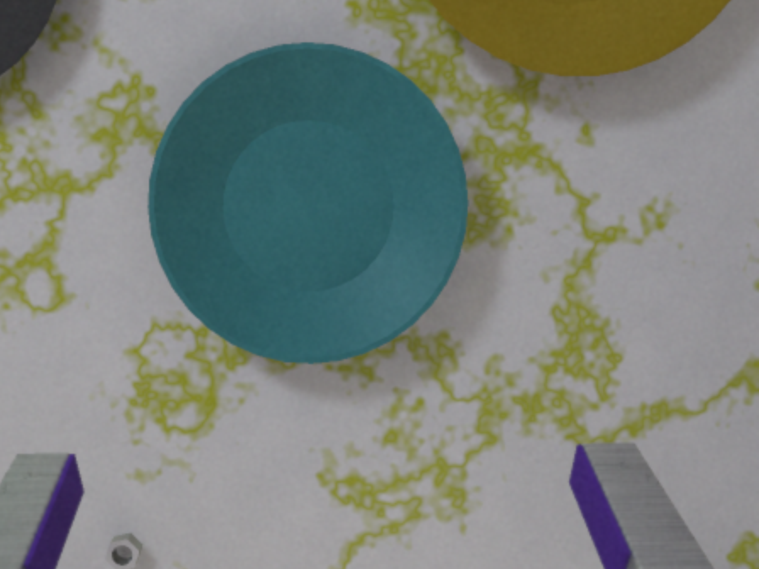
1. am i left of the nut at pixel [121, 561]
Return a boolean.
false
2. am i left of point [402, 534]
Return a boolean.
true
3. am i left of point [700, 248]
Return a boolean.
true
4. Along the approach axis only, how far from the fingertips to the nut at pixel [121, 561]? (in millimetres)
166 millimetres
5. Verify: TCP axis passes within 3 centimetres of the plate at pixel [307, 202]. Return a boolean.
false
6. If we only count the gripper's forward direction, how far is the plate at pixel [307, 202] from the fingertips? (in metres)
0.25 metres
